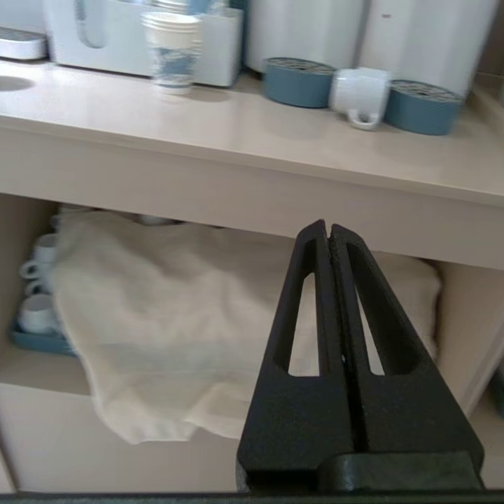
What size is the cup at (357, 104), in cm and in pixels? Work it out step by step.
True span ≈ 8.4 cm
Endpoints: (353, 126), (364, 67)
Span in pixels = √((364 - 353)² + (126 - 67)²) = 60 px
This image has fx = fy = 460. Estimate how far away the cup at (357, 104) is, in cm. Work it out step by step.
Depth = focal length · true span / span in pixels = 460 · 8.4 / 60 = 64.4 cm
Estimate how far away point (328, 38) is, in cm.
75.9
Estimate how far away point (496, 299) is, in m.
0.651
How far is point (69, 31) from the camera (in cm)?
68.1
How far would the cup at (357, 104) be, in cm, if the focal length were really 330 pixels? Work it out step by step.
Depth = focal length · true span / span in pixels = 330 · 8.4 / 60 = 46.2 cm
